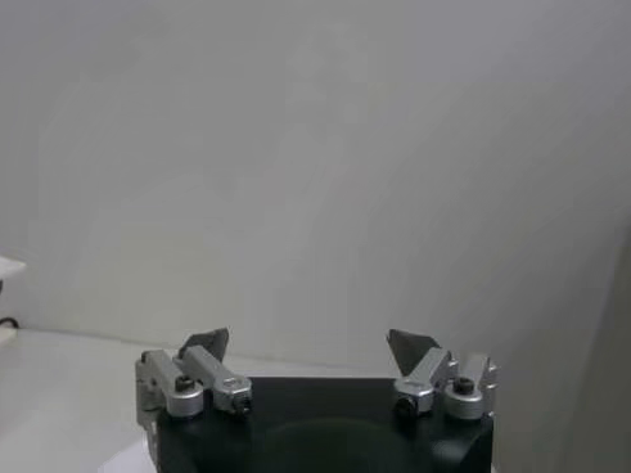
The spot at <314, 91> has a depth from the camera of 56.9 cm.
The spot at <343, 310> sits 62.7 cm from the camera.
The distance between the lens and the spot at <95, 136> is 58.8 cm.
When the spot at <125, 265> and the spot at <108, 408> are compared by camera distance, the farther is the spot at <125, 265>.
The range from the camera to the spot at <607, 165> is 58.0 cm.
